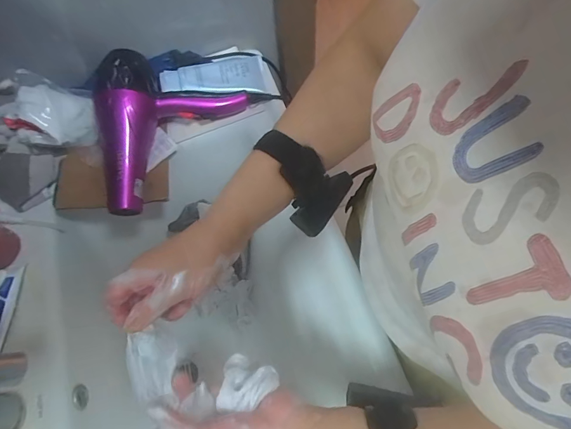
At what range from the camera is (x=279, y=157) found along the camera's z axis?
1.071 ft

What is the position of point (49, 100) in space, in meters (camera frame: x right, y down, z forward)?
(-0.355, -0.171, 0.557)

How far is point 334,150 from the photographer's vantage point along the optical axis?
33.2 cm

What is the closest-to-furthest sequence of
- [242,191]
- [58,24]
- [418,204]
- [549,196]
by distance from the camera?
[549,196] → [418,204] → [242,191] → [58,24]

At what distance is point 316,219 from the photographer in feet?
1.228

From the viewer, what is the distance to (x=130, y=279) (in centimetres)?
31.5

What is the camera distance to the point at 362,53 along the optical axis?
0.992ft

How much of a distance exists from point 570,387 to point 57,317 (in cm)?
56.3

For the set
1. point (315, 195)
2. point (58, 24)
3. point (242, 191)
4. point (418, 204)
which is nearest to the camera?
point (418, 204)

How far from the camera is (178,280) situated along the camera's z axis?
1.001 feet

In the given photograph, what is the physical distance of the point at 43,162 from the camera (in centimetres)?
55.2

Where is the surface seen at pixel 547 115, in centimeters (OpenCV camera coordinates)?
(9.4, -3.6, 13.3)

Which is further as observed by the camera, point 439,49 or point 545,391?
point 439,49

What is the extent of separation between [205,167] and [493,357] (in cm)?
52.0

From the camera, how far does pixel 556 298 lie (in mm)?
131

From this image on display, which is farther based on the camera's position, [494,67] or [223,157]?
[223,157]

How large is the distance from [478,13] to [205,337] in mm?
589

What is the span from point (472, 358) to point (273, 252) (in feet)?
1.275

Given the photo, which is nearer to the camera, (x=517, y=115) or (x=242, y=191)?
(x=517, y=115)

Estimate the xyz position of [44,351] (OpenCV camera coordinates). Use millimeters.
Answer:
(-308, 174, 473)

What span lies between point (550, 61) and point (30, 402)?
0.557m

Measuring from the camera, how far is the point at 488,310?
151 mm
